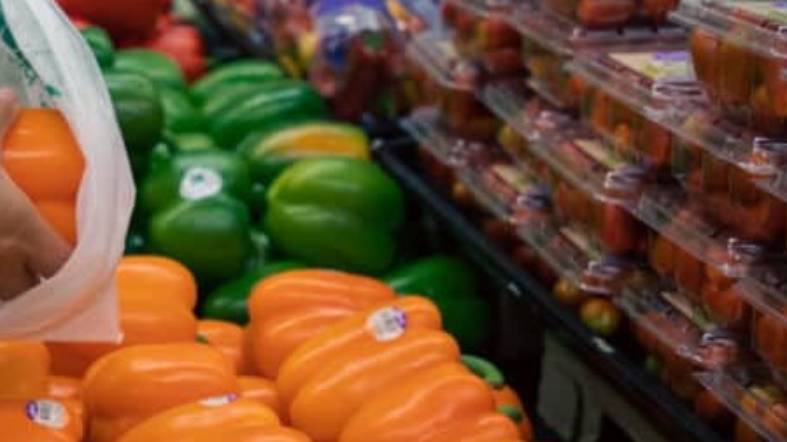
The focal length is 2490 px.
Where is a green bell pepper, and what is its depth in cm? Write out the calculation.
Position in the image: (335, 213)
Opposite edges: (265, 199), (397, 228)
Size in the image = √((397 − 265)² + (228 − 199)²) = 135 px
Real size ≈ 9.1 cm
Depth = focal length × real size ÷ size in the image = 2490 × 9.1 ÷ 135 = 167.8 cm
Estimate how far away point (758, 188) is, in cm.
128.7
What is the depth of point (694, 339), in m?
1.318
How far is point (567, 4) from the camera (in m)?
1.520
